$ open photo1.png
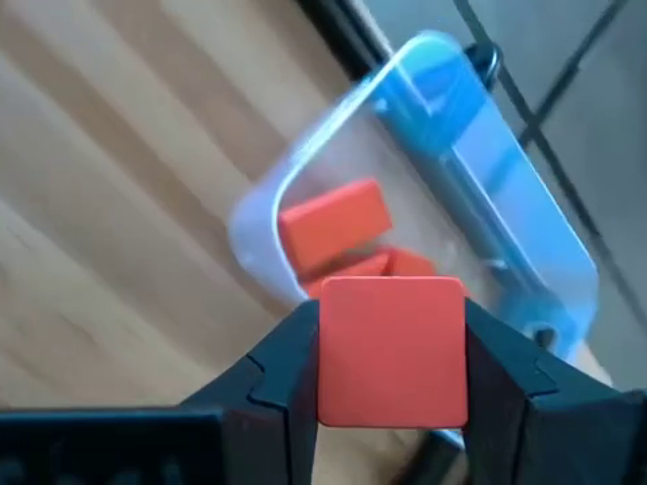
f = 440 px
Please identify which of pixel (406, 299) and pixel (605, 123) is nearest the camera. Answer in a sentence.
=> Of pixel (605, 123) and pixel (406, 299), the one nearer the lens is pixel (406, 299).
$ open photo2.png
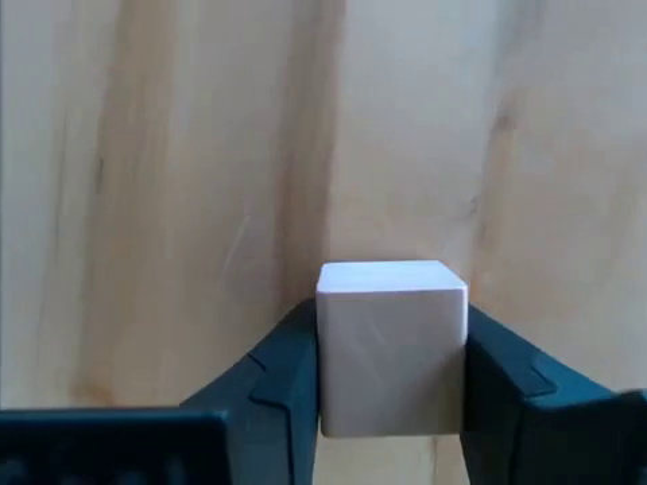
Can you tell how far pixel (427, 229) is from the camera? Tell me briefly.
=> The z-distance from the camera to pixel (427, 229) is 10.8 cm.
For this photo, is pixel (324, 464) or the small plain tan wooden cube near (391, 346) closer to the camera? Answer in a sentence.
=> Of the small plain tan wooden cube near (391, 346) and pixel (324, 464), the one nearer the lens is the small plain tan wooden cube near (391, 346).
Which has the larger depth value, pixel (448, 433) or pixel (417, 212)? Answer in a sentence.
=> Comparing pixel (448, 433) with pixel (417, 212), the object at greater depth is pixel (417, 212).
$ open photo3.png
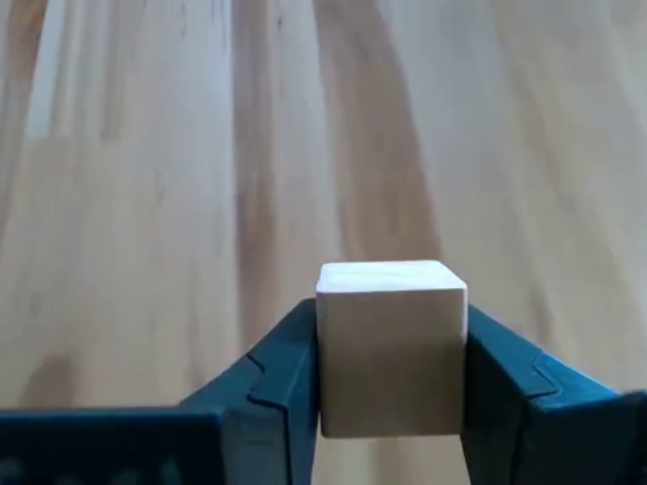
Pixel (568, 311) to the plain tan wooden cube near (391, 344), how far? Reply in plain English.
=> Straight-line distance, pixel (568, 311) to the plain tan wooden cube near (391, 344): 13.9 cm.
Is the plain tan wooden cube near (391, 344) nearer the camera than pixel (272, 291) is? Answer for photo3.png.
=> yes
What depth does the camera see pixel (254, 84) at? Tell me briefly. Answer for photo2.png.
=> Looking through the camera, pixel (254, 84) is about 11.0 cm away.
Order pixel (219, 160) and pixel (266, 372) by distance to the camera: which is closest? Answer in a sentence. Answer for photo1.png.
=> Between pixel (219, 160) and pixel (266, 372), the one closer to the camera is pixel (266, 372).
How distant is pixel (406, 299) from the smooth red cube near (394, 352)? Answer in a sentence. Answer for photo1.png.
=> Pixel (406, 299) lies at a distance from the smooth red cube near (394, 352) of about 1.1 cm.
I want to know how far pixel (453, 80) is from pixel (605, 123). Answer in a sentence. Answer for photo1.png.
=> A straight line from pixel (453, 80) to pixel (605, 123) would be 250.4 cm long.
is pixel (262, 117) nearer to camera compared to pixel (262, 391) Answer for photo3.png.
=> no
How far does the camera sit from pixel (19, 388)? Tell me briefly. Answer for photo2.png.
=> The camera is separated from pixel (19, 388) by 13.0 cm.
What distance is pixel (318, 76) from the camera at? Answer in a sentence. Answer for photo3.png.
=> The estimated depth of pixel (318, 76) from the camera is 21.7 cm.
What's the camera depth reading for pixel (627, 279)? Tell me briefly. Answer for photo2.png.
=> In camera coordinates, pixel (627, 279) has a depth of 10.3 cm.
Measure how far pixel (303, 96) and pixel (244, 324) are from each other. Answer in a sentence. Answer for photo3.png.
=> Taking depth into account, pixel (303, 96) and pixel (244, 324) are 11.2 cm apart.
